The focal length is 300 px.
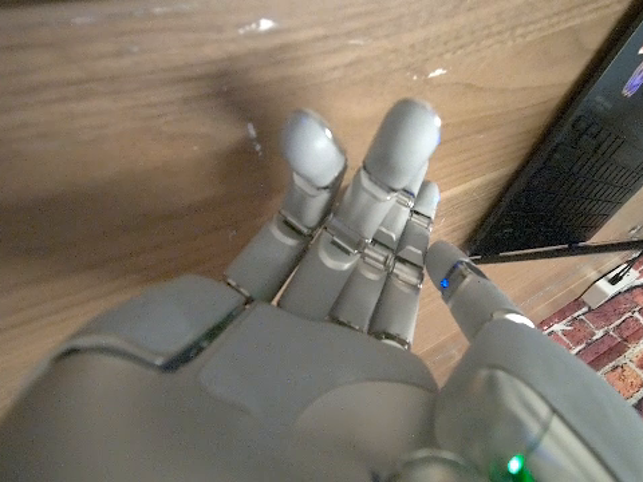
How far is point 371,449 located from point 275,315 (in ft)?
0.11

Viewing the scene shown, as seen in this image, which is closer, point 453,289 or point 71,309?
point 453,289

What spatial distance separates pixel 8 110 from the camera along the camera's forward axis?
9.5 cm

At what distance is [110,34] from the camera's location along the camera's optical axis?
3.67 inches

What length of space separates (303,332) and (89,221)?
0.10 meters

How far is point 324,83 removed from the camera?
0.12 metres

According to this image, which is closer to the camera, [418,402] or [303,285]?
[418,402]

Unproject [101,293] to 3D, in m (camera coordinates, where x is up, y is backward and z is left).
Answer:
(-0.021, -0.140, 0.092)

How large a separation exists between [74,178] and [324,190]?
3.32 inches

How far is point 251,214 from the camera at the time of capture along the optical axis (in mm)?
146

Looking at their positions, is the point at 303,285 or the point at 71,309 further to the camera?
the point at 71,309

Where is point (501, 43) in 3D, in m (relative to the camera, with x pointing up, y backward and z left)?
(0.092, -0.142, -0.091)

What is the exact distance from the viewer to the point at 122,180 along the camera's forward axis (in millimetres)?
117

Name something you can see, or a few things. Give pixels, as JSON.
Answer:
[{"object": "laptop", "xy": [596, 161]}]

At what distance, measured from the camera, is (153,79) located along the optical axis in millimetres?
103

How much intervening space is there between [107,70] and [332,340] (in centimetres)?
9.7

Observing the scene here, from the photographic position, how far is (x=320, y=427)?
0.06m

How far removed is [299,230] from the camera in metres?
0.10
